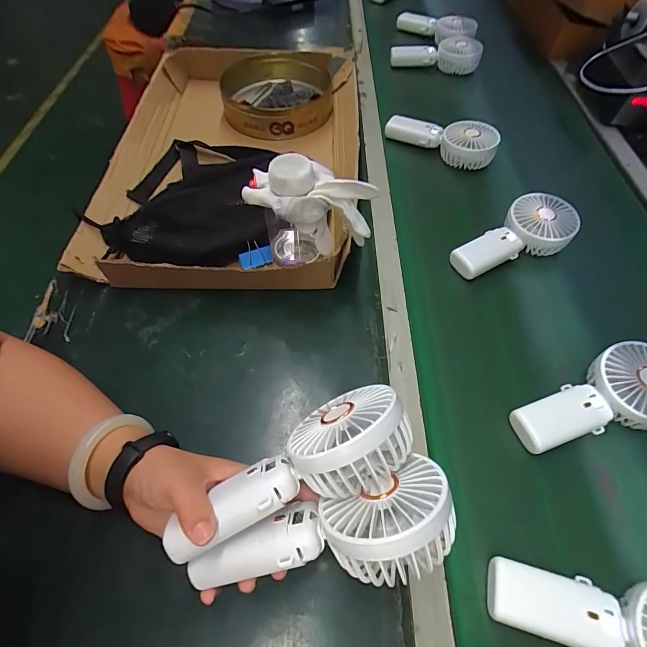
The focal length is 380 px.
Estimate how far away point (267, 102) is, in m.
0.620
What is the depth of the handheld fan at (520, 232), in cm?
52.5
